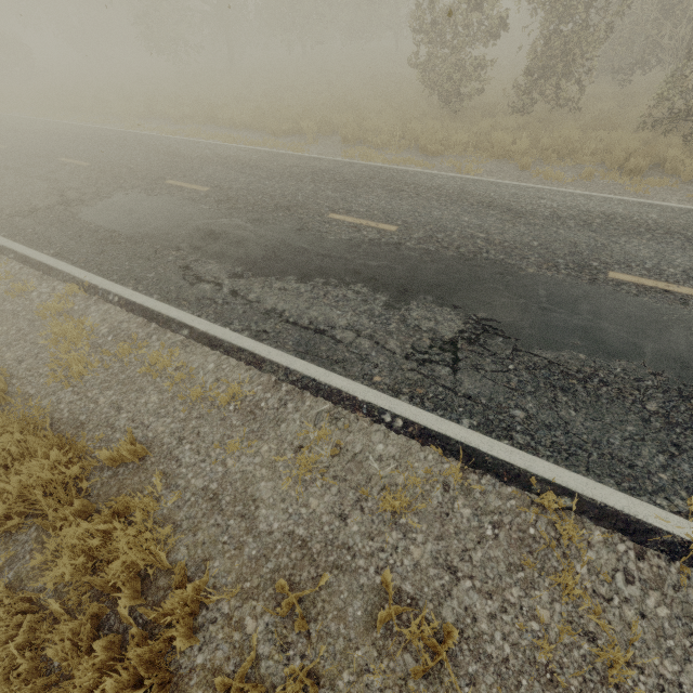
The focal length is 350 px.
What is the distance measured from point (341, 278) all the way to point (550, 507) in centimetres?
398

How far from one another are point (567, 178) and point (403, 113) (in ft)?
23.6

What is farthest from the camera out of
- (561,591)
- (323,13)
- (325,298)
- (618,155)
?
(323,13)

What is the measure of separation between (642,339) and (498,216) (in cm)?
362

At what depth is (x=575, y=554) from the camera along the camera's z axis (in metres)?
2.88

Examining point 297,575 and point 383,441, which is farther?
point 383,441

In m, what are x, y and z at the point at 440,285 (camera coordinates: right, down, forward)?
(1.42, -0.93, 5.25)

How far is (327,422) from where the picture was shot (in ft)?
12.7

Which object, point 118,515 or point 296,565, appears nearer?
point 296,565

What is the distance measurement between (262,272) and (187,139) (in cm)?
1011

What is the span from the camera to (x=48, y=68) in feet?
102

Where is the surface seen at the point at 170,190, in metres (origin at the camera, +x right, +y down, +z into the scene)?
(-4.34, -3.86, 8.55)

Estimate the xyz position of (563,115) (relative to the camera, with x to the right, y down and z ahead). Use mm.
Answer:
(7969, -8486, 12719)

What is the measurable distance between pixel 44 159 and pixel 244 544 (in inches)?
548

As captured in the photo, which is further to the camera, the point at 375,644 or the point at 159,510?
the point at 159,510

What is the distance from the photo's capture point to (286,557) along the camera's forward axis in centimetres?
298

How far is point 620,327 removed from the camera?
14.5 feet

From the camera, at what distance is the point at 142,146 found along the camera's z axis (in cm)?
1170

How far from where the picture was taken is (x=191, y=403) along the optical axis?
13.6 ft

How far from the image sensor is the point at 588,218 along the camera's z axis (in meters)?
6.66

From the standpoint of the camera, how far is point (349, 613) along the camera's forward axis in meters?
2.69

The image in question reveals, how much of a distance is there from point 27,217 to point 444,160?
10.7m

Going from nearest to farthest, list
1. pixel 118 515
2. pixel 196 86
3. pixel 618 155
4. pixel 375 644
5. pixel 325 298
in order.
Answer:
pixel 375 644
pixel 118 515
pixel 325 298
pixel 618 155
pixel 196 86
